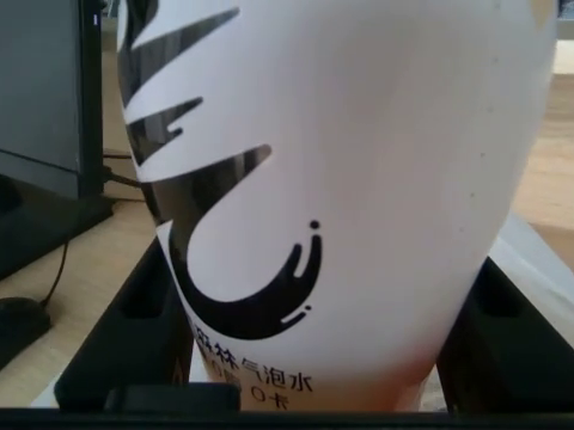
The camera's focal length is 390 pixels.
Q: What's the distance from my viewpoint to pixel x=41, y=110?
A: 8.6 inches
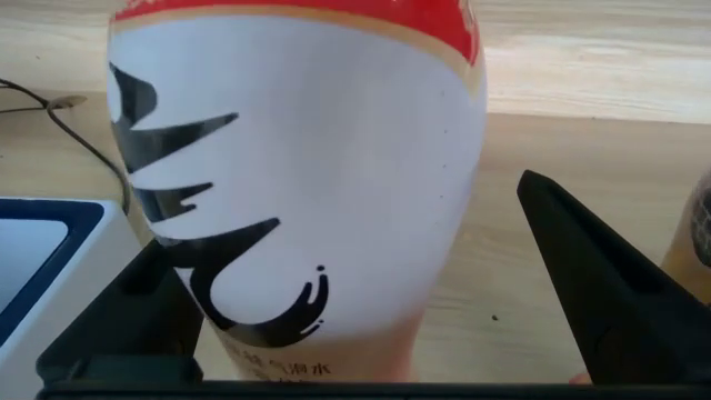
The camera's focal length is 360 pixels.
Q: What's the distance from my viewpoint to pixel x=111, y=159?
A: 13.3 inches
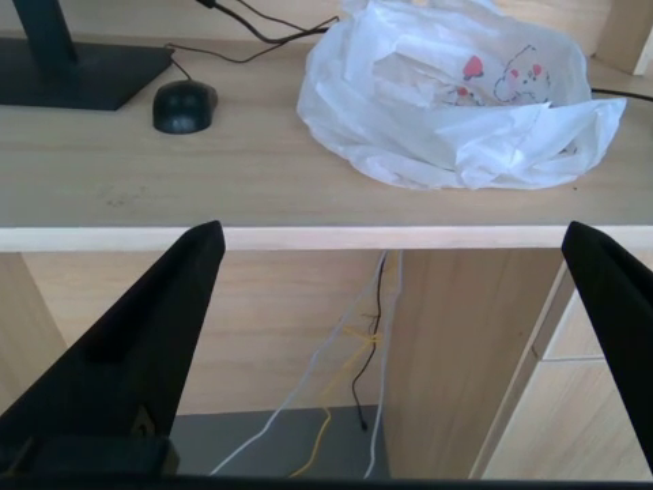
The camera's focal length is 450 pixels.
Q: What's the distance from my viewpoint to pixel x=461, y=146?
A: 9.5 inches
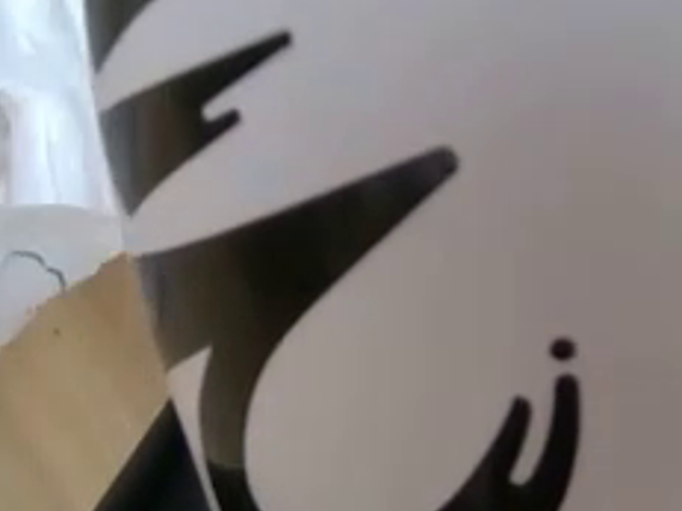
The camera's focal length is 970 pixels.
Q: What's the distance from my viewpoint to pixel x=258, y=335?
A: 2.6 inches
